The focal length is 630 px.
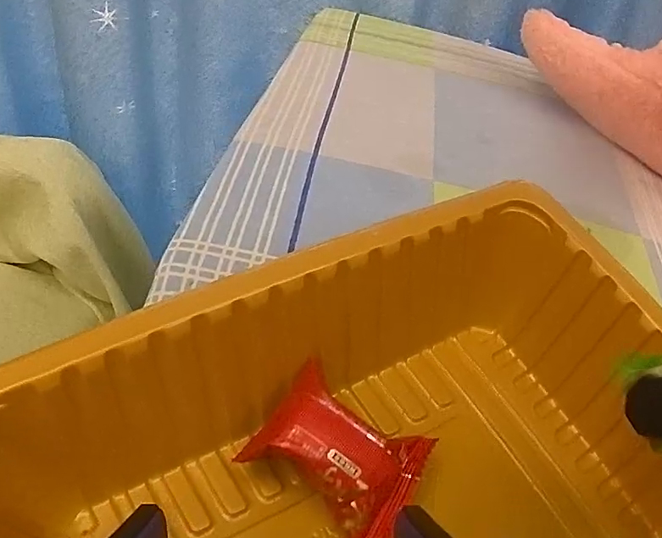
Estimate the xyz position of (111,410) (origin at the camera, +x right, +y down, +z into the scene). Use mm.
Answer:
(-74, 47, 201)

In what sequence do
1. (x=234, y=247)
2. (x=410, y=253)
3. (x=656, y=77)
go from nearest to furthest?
(x=410, y=253) → (x=234, y=247) → (x=656, y=77)

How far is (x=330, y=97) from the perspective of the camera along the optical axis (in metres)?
0.449

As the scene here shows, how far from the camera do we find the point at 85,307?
730 millimetres

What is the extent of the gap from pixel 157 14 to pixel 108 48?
71mm

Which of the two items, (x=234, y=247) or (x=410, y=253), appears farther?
(x=234, y=247)

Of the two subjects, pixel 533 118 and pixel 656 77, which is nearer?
pixel 656 77

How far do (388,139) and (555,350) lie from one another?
0.197 meters

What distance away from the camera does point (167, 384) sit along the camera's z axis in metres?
0.210

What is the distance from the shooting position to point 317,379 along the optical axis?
0.764 feet

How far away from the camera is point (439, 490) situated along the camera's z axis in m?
0.241

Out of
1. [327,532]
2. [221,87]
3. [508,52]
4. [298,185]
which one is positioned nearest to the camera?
[327,532]

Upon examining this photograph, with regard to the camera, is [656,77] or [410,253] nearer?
[410,253]

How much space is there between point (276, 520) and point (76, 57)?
66.0 centimetres

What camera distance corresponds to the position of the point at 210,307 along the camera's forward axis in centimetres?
20.8

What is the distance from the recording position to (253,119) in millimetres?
412

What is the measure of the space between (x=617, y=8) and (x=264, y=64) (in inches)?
16.19

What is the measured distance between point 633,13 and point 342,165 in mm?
479

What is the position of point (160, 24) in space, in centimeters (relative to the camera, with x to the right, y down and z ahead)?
(-19.0, -28.8, 67.8)

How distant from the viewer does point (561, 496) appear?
0.246 m

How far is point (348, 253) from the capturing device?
23.5cm

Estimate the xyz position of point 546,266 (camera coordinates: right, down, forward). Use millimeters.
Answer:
(97, -3, 276)

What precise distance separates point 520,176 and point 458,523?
256 millimetres
